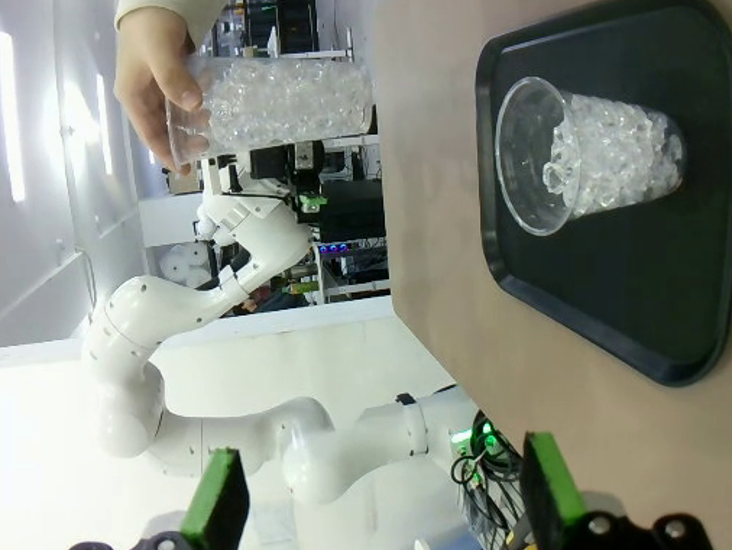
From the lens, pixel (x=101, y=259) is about 4.22 meters away.
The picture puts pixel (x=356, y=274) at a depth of 3.66 meters.
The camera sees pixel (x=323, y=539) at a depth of 2.14 meters.
